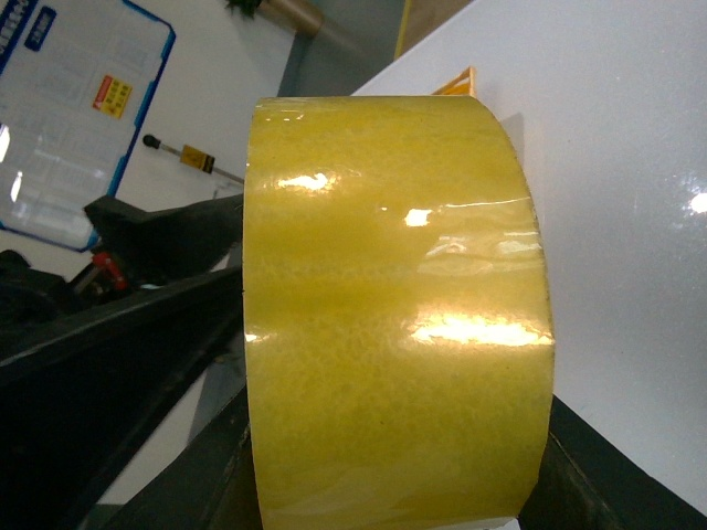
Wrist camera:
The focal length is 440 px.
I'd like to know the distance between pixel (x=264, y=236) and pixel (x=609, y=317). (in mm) Looks like 351 mm.
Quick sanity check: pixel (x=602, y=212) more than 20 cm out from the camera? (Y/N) Y.
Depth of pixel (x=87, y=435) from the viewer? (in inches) It's roughly 4.4 in from the lens.
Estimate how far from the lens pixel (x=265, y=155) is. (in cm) It's 7.5 cm away.
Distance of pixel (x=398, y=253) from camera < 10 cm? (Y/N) Y.
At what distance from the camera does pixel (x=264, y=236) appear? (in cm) The camera is 6.7 cm from pixel (x=264, y=236).
